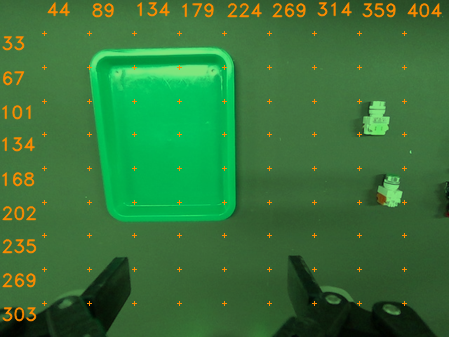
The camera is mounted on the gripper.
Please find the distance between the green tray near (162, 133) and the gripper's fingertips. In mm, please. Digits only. 427
